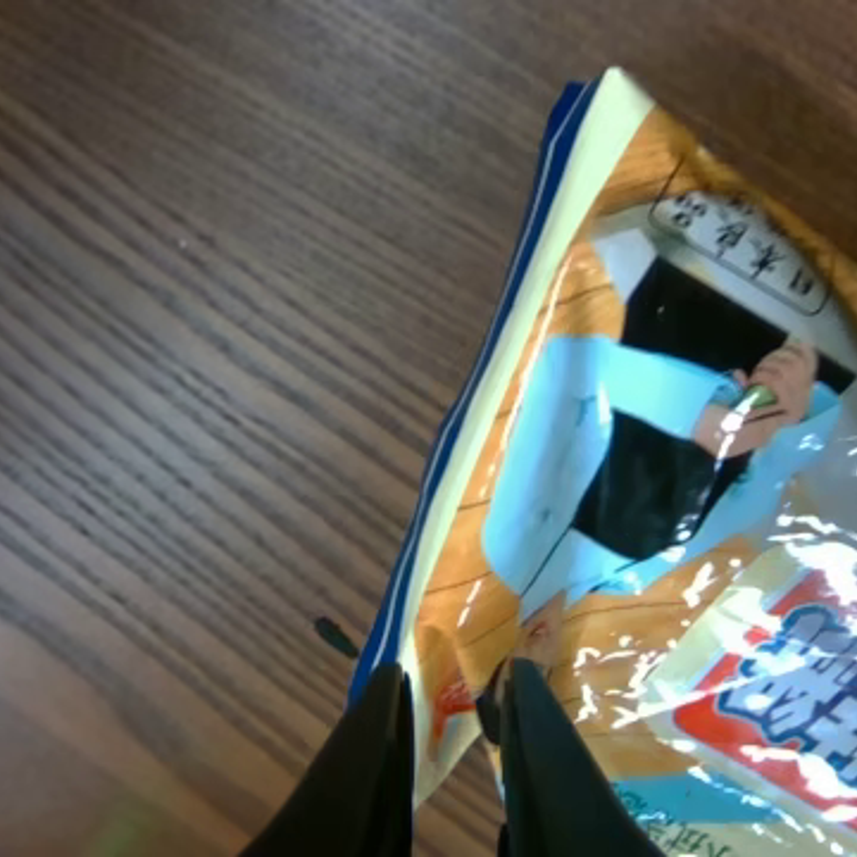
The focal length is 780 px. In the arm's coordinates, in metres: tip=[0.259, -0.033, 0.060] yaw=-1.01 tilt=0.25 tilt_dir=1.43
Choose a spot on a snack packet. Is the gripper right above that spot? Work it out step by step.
Snack packet: at (851, 560)
Going straight down, the gripper lands at: (483, 602)
Error right in the image ≈ 0.056 m
Error up in the image ≈ 0.008 m
Image right, in the arm's axes = (cos(yaw), sin(yaw)) = (cos(-1.01), sin(-1.01)) = (0.532, -0.847)
Image up, in the arm's axes = (-sin(yaw), cos(yaw)) = (0.847, 0.532)
Move = error right * image right + error up * image up = 0.056 * (0.532, -0.847) + 0.008 * (0.847, 0.532) = (0.037, -0.043) m
New position = tip + move = (0.259, -0.033) + (0.037, -0.043) = (0.296, -0.076) m
Distance to move = sqrt(0.037^2 + (-0.043)^2) = 0.057 m
Lined up (within 0.02 m)? 0.057 >= 0.02, so no
